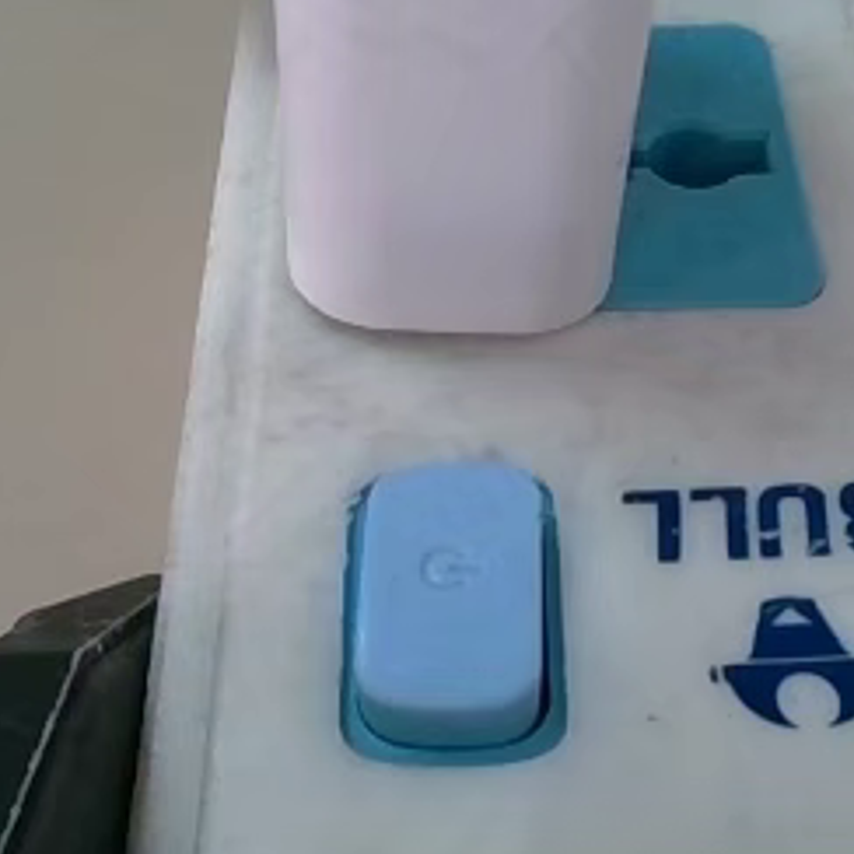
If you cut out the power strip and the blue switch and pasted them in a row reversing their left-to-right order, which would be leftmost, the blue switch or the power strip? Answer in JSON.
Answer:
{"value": "the power strip"}
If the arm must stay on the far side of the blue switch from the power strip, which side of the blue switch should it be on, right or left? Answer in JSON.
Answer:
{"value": "left"}
